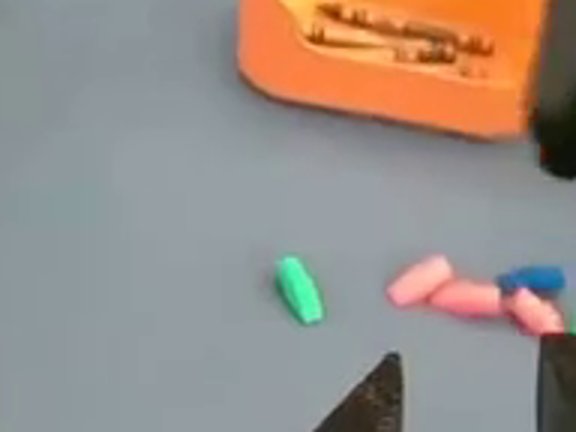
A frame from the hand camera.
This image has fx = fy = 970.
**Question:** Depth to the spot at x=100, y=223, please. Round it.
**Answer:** ~36 centimeters

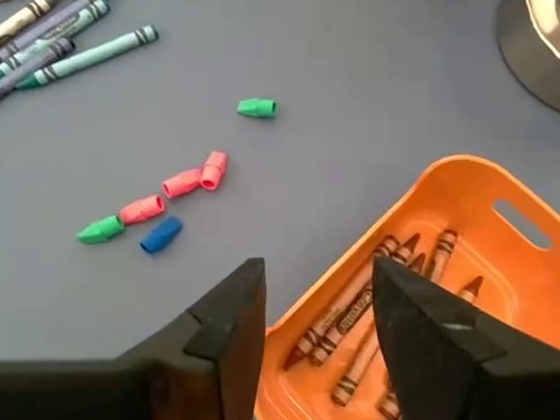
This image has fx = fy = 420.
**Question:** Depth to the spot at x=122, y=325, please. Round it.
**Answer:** ~22 centimeters

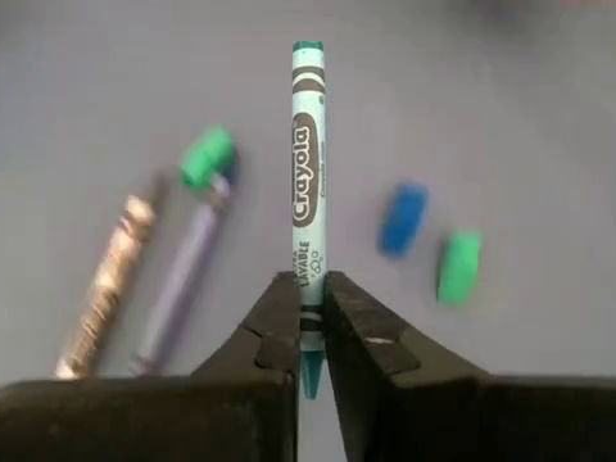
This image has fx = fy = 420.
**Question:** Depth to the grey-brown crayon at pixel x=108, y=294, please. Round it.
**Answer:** ~14 centimeters

